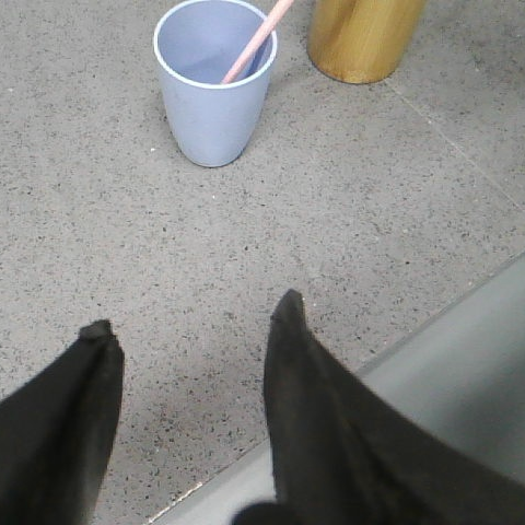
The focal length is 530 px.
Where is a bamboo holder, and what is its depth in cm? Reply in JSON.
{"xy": [359, 37], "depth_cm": 42.1}
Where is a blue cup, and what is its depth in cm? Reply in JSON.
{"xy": [200, 35], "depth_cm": 37.8}
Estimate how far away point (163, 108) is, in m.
0.450
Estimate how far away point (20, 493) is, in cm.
6.2
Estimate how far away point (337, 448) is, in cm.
8.3
